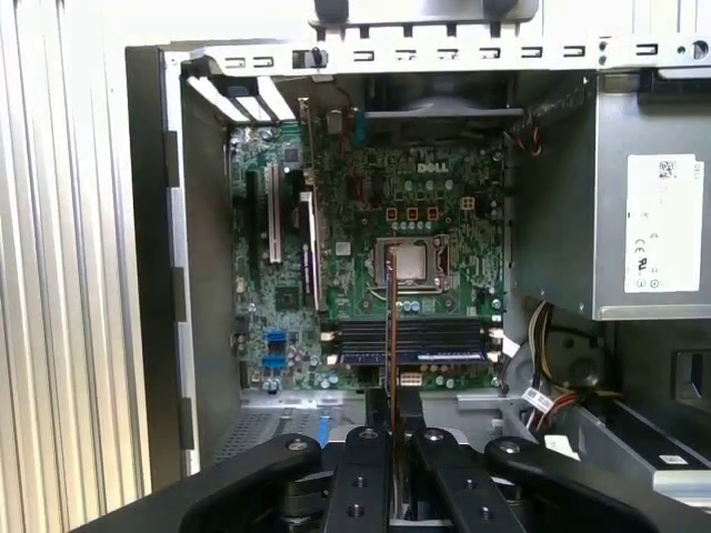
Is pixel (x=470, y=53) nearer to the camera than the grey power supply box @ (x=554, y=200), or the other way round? Pixel (x=470, y=53) is nearer the lens.
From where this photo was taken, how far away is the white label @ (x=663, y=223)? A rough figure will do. 25 centimeters from the camera.
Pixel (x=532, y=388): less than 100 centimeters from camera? Yes.
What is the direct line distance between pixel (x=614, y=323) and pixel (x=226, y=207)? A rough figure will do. ~37 centimeters
